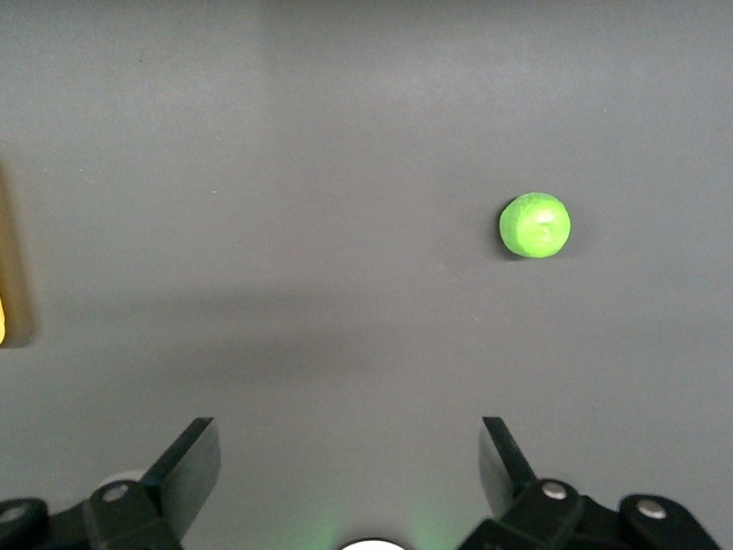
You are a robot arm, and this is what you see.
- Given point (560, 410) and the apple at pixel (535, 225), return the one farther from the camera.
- point (560, 410)
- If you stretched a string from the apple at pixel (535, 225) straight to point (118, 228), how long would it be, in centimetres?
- about 49.5 cm
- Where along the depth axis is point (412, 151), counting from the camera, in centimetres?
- about 52.0 cm
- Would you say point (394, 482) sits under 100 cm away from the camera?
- yep
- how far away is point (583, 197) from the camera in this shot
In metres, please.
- about 0.531 m
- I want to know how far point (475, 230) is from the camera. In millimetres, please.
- about 543 mm
